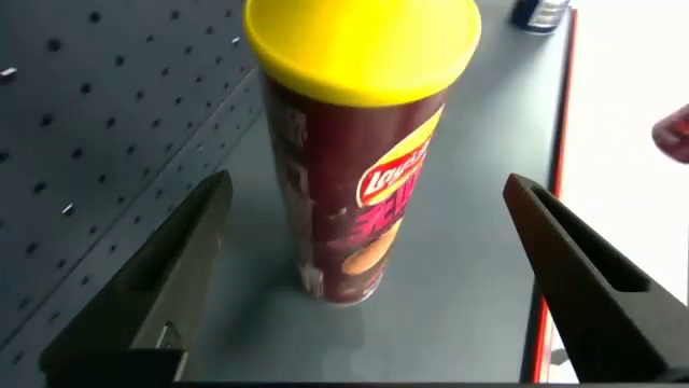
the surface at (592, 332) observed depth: 3.2 inches.
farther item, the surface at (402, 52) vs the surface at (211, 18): The surface at (211, 18).
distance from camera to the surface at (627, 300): 2.9 inches.
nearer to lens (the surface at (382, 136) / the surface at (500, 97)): The surface at (382, 136).
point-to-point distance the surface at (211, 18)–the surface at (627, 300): 11.4 inches.
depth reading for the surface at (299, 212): 6.0 inches.
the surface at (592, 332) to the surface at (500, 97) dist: 13.9 inches.
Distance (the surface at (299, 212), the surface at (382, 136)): 2.4 inches.
